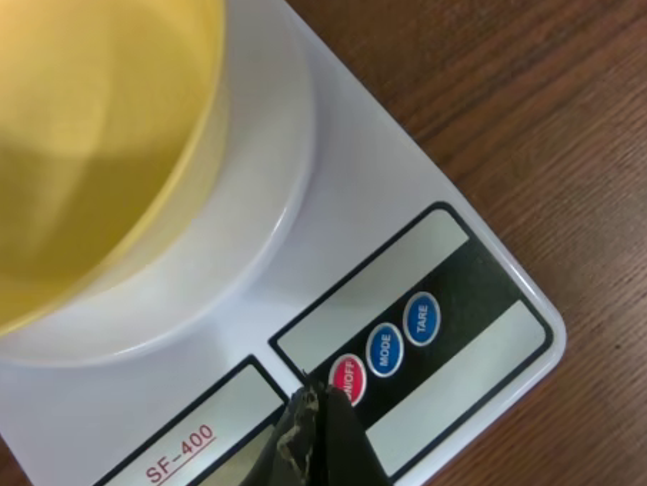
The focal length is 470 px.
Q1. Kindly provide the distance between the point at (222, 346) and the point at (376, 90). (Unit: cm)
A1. 10.6 cm or so.

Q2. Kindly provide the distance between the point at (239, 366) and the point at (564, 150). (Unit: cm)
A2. 13.3 cm or so.

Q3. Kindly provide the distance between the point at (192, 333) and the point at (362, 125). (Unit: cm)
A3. 8.2 cm or so.

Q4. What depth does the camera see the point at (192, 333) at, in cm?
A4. I'd estimate 13.6 cm.

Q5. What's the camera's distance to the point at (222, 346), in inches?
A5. Roughly 5.4 in from the viewpoint.

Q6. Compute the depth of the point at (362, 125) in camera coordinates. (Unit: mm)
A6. 146 mm.

